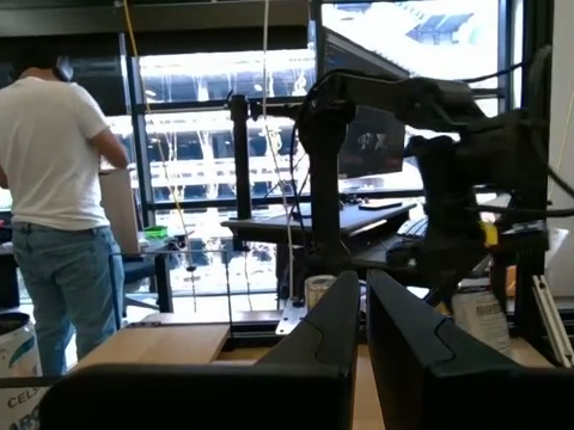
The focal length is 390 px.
1. Where in the image can you see the person?
[49, 203]
2. What's the distance from my viewpoint to the spot at pixel [372, 141]?
123 cm
